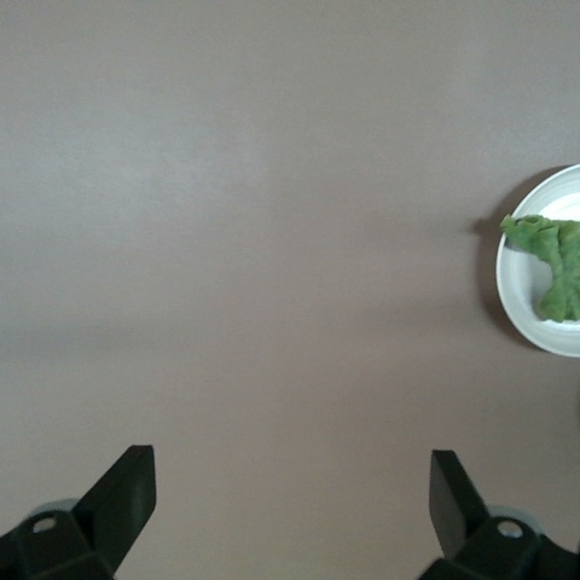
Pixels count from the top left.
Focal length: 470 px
Range to the leaf?
=> 47.7 cm
Gripper-frame vertical error to the leaf?
=> up 6.5 cm
The gripper needs to line up with the leaf; what side-to-side move does that take?
=> right 25.9 cm
